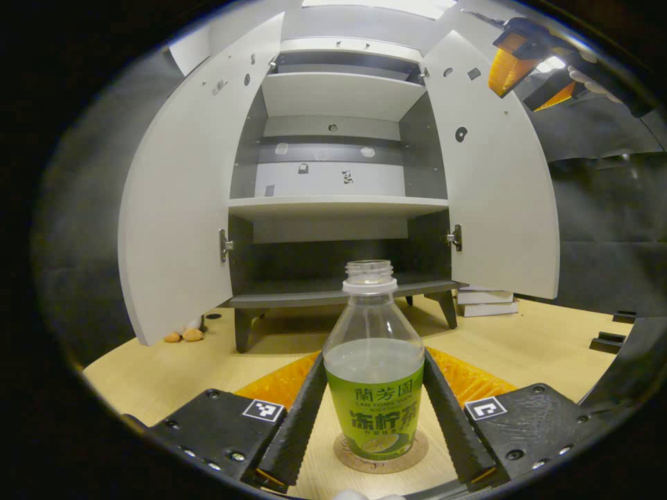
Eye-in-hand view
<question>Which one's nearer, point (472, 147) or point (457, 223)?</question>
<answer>Point (472, 147)</answer>
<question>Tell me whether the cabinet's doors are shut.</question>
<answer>No, both of the cabinet's doors are swung open.</answer>
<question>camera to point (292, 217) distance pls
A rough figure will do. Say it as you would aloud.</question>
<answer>Fifty-four centimetres</answer>
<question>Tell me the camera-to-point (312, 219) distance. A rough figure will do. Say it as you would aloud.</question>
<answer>Fifty-eight centimetres</answer>
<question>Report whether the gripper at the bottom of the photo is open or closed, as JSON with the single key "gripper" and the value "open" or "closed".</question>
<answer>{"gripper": "open"}</answer>
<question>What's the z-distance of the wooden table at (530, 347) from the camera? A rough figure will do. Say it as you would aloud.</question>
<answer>Twenty-seven centimetres</answer>
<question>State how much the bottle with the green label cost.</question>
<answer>Can't tell from the photo.</answer>
